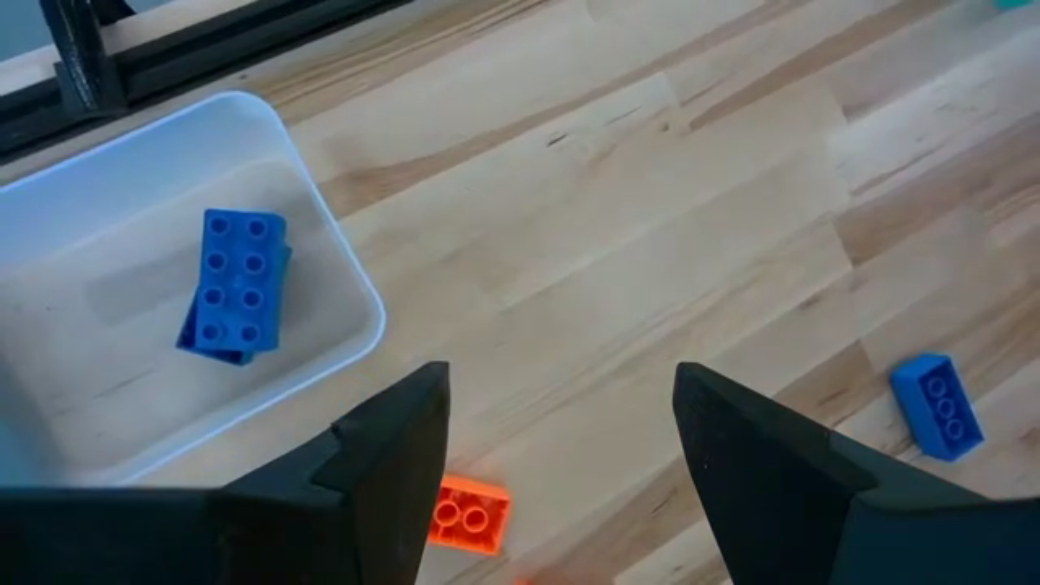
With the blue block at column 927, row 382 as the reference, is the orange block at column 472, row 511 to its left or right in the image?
left
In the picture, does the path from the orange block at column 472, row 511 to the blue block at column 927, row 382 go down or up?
up
